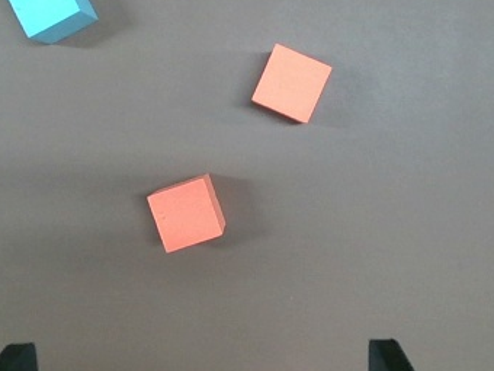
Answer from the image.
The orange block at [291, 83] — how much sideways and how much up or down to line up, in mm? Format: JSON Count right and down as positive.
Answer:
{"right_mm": 62, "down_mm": -73}
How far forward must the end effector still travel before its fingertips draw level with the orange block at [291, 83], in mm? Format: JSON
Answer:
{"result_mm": 387}
